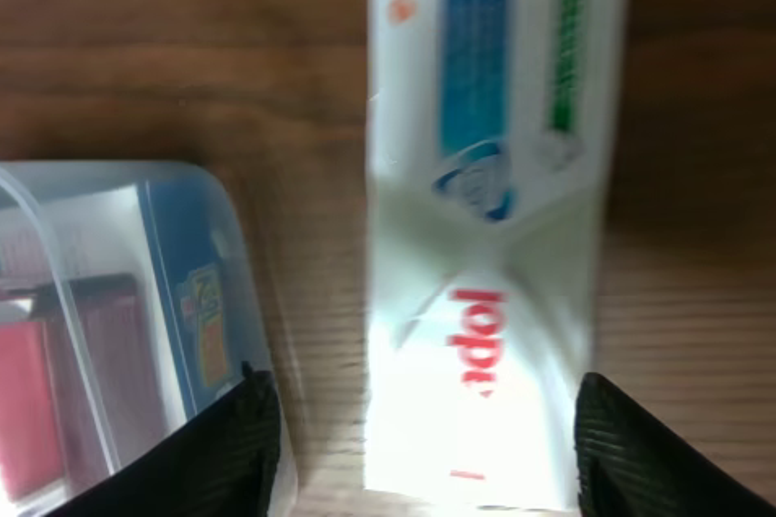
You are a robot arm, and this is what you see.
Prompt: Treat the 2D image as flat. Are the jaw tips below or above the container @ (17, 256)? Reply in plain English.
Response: The jaw tips appear below the container @ (17, 256) in the 2D image.

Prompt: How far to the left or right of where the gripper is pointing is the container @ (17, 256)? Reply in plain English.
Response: About 5.0 inches left.

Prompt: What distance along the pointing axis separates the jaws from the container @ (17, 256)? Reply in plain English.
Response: About 2.7 inches along the axis.

